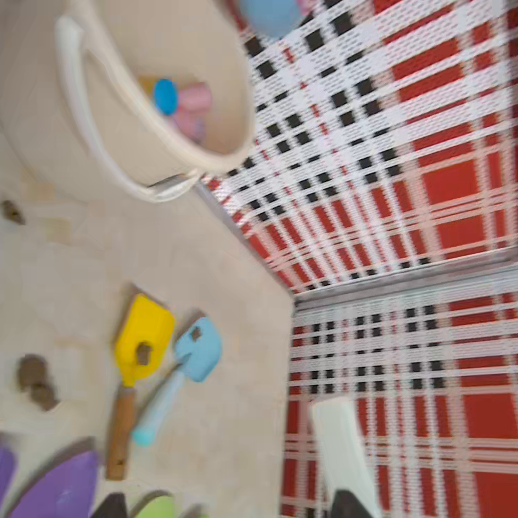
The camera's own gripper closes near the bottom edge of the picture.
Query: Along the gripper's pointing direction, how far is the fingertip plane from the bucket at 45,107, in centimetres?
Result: Around 25.8 centimetres.
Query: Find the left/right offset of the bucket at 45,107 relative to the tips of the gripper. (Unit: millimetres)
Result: Left 145 millimetres.
